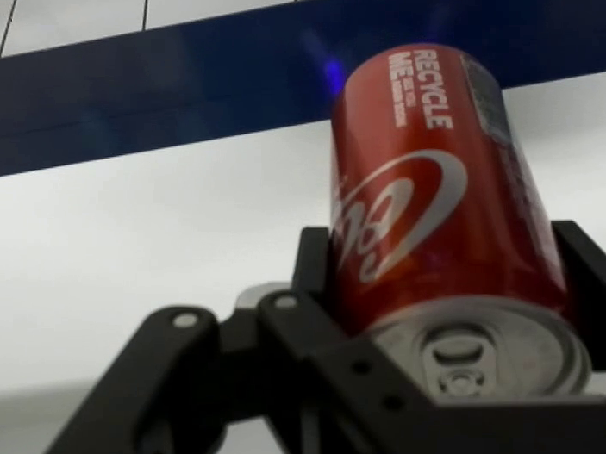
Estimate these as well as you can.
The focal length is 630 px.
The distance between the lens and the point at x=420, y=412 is 8.6 centimetres.
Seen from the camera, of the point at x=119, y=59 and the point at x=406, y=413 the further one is the point at x=119, y=59.
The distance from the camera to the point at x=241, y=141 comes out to 25.0 centimetres.
